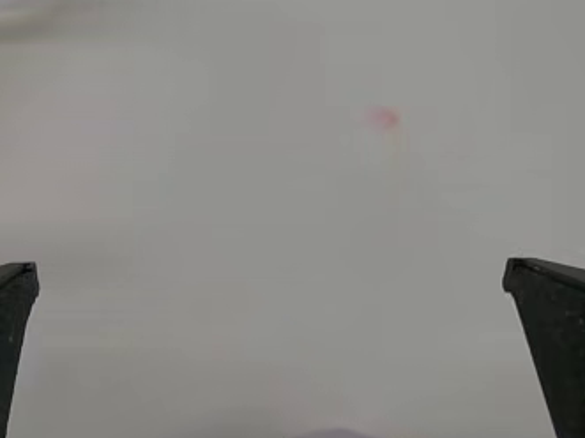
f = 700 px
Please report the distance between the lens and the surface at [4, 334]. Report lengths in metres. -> It's roughly 0.084 m from the lens.
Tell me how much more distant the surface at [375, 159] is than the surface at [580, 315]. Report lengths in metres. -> About 0.114 m.
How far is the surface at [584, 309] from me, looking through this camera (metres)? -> Roughly 0.088 m.
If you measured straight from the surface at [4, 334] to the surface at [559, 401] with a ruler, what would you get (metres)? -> It's about 0.071 m.
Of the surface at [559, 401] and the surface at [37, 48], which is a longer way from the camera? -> The more distant is the surface at [37, 48].
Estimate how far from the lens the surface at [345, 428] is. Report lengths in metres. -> Approximately 0.140 m.
